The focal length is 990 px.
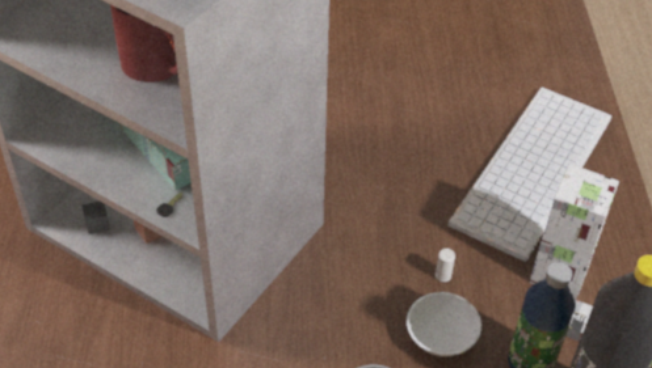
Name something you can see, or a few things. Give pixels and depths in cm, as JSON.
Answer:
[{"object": "keyboard", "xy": [529, 173], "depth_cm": 154.6}, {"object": "box", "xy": [575, 224], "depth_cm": 129.5}]

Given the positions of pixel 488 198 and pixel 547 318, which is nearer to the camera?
pixel 547 318

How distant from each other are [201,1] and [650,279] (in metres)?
0.553

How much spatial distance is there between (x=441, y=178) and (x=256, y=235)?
38.2 cm

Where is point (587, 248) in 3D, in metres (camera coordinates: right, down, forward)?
(0.353, 0.087, 1.315)

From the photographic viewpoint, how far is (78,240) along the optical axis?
144.0cm

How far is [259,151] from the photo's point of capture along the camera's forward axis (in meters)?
1.195

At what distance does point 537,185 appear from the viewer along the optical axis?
60.04 inches

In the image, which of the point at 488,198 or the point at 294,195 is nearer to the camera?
the point at 294,195

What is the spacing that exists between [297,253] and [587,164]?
503 mm

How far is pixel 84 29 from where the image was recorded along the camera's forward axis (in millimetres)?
1212

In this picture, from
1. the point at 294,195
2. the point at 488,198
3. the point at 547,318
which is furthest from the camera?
the point at 488,198

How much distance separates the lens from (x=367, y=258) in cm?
144.4

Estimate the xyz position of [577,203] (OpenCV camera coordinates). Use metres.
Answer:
(0.330, 0.026, 1.273)

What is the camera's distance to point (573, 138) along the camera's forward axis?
1.597 m

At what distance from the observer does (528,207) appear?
1494 mm

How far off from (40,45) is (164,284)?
0.381 m

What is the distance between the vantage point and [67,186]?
58.48 inches
